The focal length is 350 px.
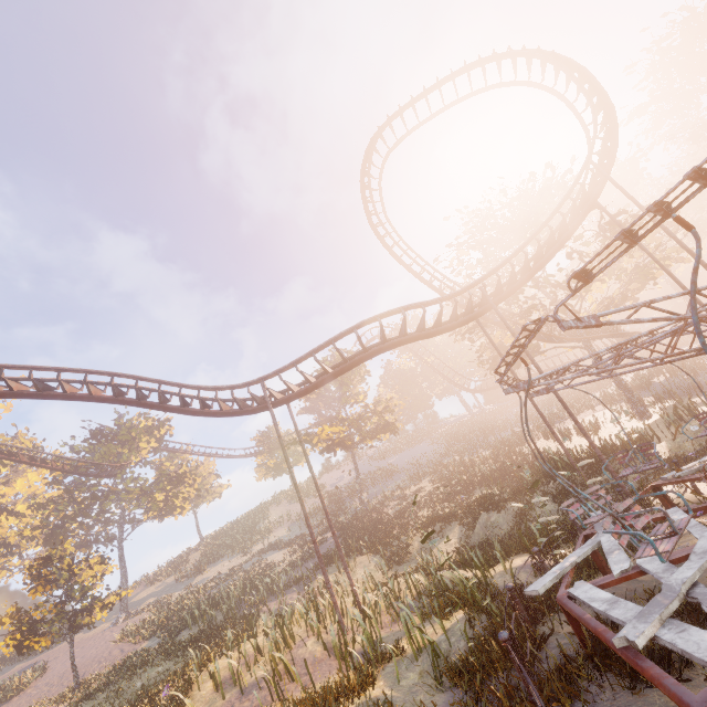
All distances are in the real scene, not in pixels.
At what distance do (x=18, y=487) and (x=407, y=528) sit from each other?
1767 inches

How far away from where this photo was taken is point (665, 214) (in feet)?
9.75

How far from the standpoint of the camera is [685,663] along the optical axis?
15.3ft

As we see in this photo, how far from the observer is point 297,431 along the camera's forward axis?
16.1 m

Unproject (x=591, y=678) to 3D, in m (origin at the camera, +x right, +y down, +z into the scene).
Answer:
(3.16, 4.32, 4.69)

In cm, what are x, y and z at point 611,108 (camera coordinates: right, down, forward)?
(1237, -1173, 1695)

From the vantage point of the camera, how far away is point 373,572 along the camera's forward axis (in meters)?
19.4

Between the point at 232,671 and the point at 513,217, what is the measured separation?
98.9ft

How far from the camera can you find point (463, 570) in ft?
45.7

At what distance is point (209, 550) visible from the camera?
148 feet

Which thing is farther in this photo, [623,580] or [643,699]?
[623,580]

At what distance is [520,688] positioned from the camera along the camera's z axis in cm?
503

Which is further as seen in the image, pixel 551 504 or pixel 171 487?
pixel 171 487

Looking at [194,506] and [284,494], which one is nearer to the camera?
[194,506]

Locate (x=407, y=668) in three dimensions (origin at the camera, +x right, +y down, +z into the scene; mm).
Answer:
(1215, 7151, 8016)

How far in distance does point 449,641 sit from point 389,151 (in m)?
25.5

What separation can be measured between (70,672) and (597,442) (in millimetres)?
37663

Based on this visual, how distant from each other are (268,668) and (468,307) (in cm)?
1523

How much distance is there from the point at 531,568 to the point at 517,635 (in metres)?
4.90

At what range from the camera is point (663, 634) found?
136 inches

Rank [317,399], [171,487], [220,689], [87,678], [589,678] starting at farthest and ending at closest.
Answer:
[171,487] → [317,399] → [87,678] → [220,689] → [589,678]

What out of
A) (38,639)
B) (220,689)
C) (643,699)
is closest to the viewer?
(643,699)

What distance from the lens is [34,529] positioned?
32.9 meters
